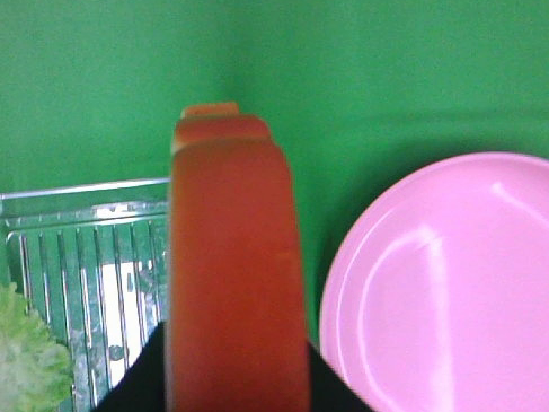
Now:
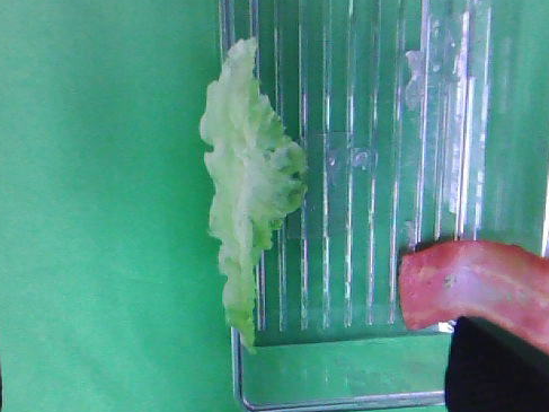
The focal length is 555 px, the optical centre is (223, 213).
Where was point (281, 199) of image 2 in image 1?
[51, 391]
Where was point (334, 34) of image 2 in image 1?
[83, 263]
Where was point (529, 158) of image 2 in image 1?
hidden
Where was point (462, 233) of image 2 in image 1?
hidden
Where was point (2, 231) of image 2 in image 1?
out of view
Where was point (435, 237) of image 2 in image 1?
out of view
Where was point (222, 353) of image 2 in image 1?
out of view
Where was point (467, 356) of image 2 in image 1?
on the gripper
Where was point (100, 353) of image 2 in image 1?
out of view
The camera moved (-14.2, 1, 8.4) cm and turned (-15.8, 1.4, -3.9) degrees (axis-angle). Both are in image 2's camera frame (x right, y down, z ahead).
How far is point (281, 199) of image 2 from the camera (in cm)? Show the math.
In image 1: (51, 391)
Lens distortion: small
Without the rotation = (51, 391) rotated by (15.8, -1.4, 3.9) degrees = (38, 221)
Parallax in x = 38 - 281 = -243 px
Pixels from centre = 38 - 223 = -185 px
Depth = (focal length · move right - pixels from centre · move ahead) / parallax = (555 · (-14.2) - (-185) · 8.4) / (-243) = (-7881 - (-1554)) / (-243) = -6327 / (-243) = 26.0 cm
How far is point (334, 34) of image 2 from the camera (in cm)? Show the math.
In image 1: (83, 263)
Lens distortion: small
Without the rotation = (83, 263) rotated by (15.8, -1.4, 3.9) degrees = (68, 98)
Parallax in x = 68 - 334 = -266 px
Pixels from centre = 68 - 223 = -155 px
Depth = (focal length · move right - pixels from centre · move ahead) / parallax = (555 · (-14.2) - (-155) · 8.4) / (-266) = (-7881 - (-1302)) / (-266) = -6579 / (-266) = 24.7 cm
